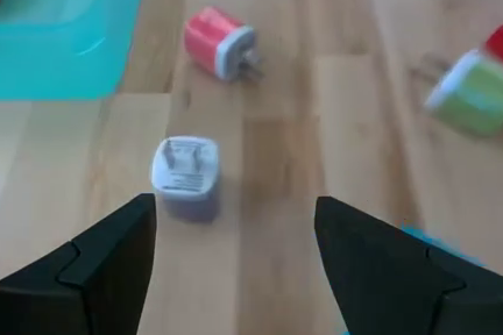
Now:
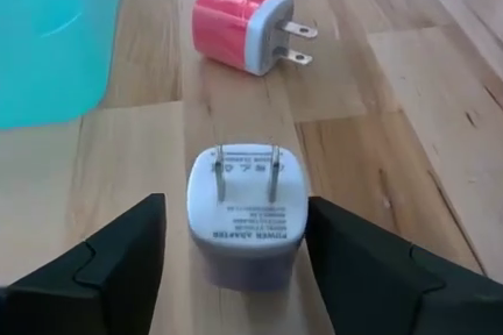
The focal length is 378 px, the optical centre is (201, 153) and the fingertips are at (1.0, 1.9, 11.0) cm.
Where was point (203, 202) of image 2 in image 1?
[159, 169]
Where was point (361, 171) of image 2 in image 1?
[277, 158]
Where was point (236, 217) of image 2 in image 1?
[176, 179]
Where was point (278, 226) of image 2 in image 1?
[198, 185]
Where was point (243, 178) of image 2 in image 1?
[184, 157]
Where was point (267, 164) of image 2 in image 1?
[199, 152]
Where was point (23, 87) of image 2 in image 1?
[63, 79]
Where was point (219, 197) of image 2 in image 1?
[169, 166]
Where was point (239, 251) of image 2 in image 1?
[175, 197]
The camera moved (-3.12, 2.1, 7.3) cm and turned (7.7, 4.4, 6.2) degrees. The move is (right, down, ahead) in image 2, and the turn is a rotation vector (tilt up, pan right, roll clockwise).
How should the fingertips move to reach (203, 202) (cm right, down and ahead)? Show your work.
Match in image 1: (159, 169)
Lens distortion: small
Without the rotation = (159, 169) rotated by (-7.7, -4.4, -6.2) degrees = (133, 227)
Parallax in x = 133 - 203 = -70 px
Pixels from centre = 133 - 201 = -68 px
Depth = (focal length * move right - pixels from centre * move ahead) / parallax = (378 * (-3.12) - (-68) * 7.3) / (-70) = (-1179.36 - (-496.4)) / (-70) = -682.96 / (-70) = 9.8 cm
Right of the camera = (x - centre x) * depth / focal length = (203 - 201) * 9.8 / 378 = 0.1 cm
Down from the camera = (y - centre y) * depth / focal length = (202 - 153) * 9.8 / 378 = 1.3 cm
Offset = (right, down, depth) - fingertips = (0.1, 1.3, 9.8) - (1.0, 1.9, 11.0) = (-0.9, -0.6, -1.2) cm
Is that point where the fingertips would close? maybe
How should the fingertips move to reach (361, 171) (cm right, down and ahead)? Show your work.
Match in image 1: (277, 158)
Lens distortion: small
Without the rotation = (277, 158) rotated by (-7.7, -4.4, -6.2) degrees = (251, 202)
Parallax in x = 251 - 361 = -110 px
Pixels from centre = 251 - 201 = 50 px
Depth = (focal length * move right - pixels from centre * move ahead) / parallax = (378 * (-3.12) - 50 * 7.3) / (-110) = (-1179.36 - 365) / (-110) = -1544.36 / (-110) = 14.0 cm
Right of the camera = (x - centre x) * depth / focal length = (361 - 201) * 14.0 / 378 = 5.9 cm
Down from the camera = (y - centre y) * depth / focal length = (171 - 153) * 14.0 / 378 = 0.7 cm
Offset = (right, down, depth) - fingertips = (5.9, 0.7, 14.0) - (1.0, 1.9, 11.0) = (4.9, -1.2, 3.0) cm
Is that point where the fingertips would close? no
